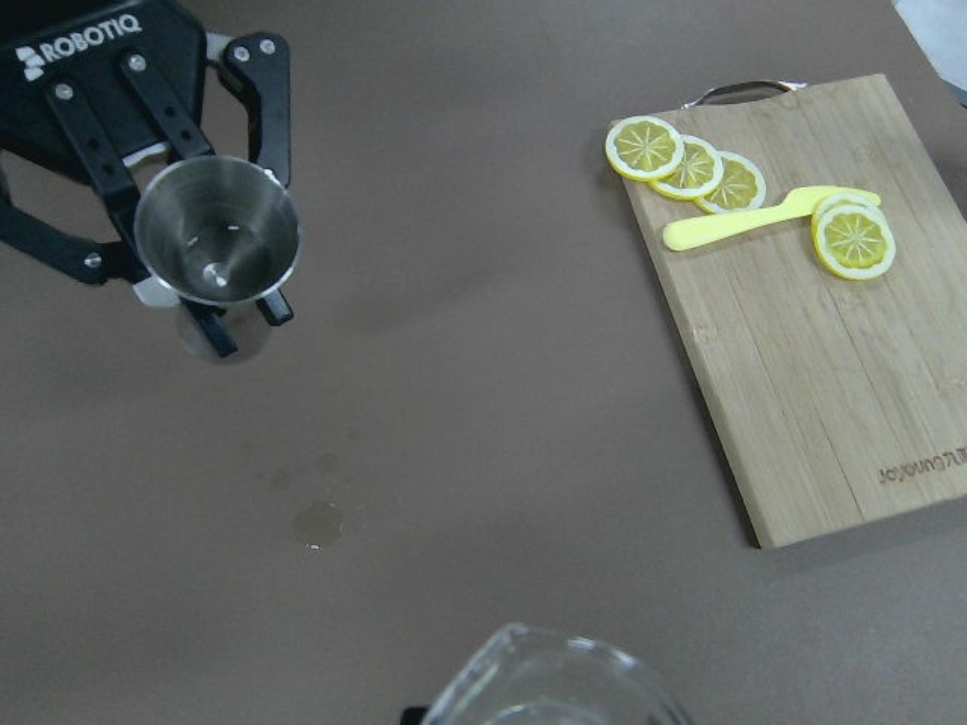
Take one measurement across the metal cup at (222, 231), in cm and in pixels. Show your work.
True size: about 4.8 cm
Edge pixels: (135, 231), (299, 231)
Size in the image = 299 - 135 = 164 px
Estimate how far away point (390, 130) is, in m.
0.545
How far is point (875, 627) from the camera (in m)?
0.430
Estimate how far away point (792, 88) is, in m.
0.575
